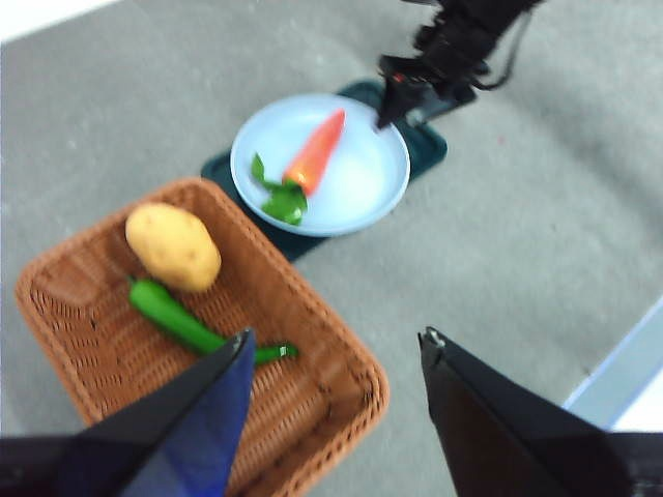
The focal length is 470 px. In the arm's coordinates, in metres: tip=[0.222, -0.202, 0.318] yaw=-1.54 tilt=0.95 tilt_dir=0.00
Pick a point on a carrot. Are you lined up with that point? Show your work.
Carrot: at (307, 168)
Going straight down, the gripper lands at: (327, 490)
Offset right in the image: about -0.024 m
Offset up in the image: about 0.314 m
Image right, in the arm's axes = (cos(yaw), sin(yaw)) = (cos(-1.54), sin(-1.54)) = (0.031, -1.000)
Image up, in the arm's axes = (-sin(yaw), cos(yaw)) = (1.000, 0.031)
Move = offset right * image right + offset up * image up = -0.024 * (0.031, -1.000) + 0.314 * (1.000, 0.031) = (0.313, 0.034) m
Target = tip + move = (0.222, -0.202) + (0.313, 0.034) = (0.535, -0.168) m
Length of the move = sqrt(0.313^2 + 0.034^2) = 0.315 m
Lined up (within 0.02 m)? 0.315 >= 0.02, so no
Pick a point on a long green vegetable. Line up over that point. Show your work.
Long green vegetable: at (148, 295)
Going straight down, the gripper lands at: (327, 490)
Offset right in the image: about -0.162 m
Offset up in the image: about 0.152 m
Image right, in the arm's axes = (cos(yaw), sin(yaw)) = (cos(-1.54), sin(-1.54)) = (0.031, -1.000)
Image up, in the arm's axes = (-sin(yaw), cos(yaw)) = (1.000, 0.031)
Move = offset right * image right + offset up * image up = -0.162 * (0.031, -1.000) + 0.152 * (1.000, 0.031) = (0.147, 0.167) m
Target = tip + move = (0.222, -0.202) + (0.147, 0.167) = (0.369, -0.035) m
Length of the move = sqrt(0.147^2 + 0.167^2) = 0.222 m
Lined up to begin with (within 0.02 m)? 0.222 >= 0.02, so no
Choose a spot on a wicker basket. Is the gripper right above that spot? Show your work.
Wicker basket: at (316, 401)
Going straight down, the gripper lands at: (327, 490)
Offset right in the image: about -0.010 m
Offset up in the image: about 0.070 m
Image right, in the arm's axes = (cos(yaw), sin(yaw)) = (cos(-1.54), sin(-1.54)) = (0.031, -1.000)
Image up, in the arm's axes = (-sin(yaw), cos(yaw)) = (1.000, 0.031)
Move = offset right * image right + offset up * image up = -0.010 * (0.031, -1.000) + 0.070 * (1.000, 0.031) = (0.070, 0.012) m
Target = tip + move = (0.222, -0.202) + (0.070, 0.012) = (0.292, -0.190) m
Length of the move = sqrt(0.070^2 + 0.012^2) = 0.071 m
Lined up (within 0.02 m)? 0.071 >= 0.02, so no
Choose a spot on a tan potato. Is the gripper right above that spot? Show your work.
Tan potato: at (169, 238)
Going straight down, the gripper lands at: (327, 490)
Offset right in the image: about -0.140 m
Offset up in the image: about 0.188 m
Image right, in the arm's axes = (cos(yaw), sin(yaw)) = (cos(-1.54), sin(-1.54)) = (0.031, -1.000)
Image up, in the arm's axes = (-sin(yaw), cos(yaw)) = (1.000, 0.031)
Move = offset right * image right + offset up * image up = -0.140 * (0.031, -1.000) + 0.188 * (1.000, 0.031) = (0.184, 0.146) m
Target = tip + move = (0.222, -0.202) + (0.184, 0.146) = (0.406, -0.056) m
Length of the move = sqrt(0.184^2 + 0.146^2) = 0.235 m
Lined up (within 0.02 m)? 0.235 >= 0.02, so no
